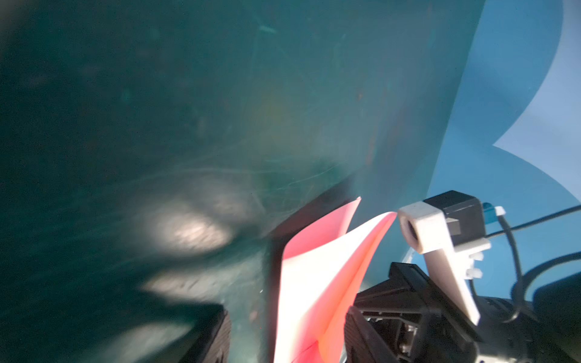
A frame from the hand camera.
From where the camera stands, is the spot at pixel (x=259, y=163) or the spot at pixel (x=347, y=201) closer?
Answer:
the spot at pixel (x=259, y=163)
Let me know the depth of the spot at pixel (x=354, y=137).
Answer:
134 mm
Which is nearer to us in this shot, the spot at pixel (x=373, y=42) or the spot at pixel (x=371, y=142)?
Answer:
the spot at pixel (x=373, y=42)
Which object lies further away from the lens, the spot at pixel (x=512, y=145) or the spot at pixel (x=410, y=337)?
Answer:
the spot at pixel (x=512, y=145)
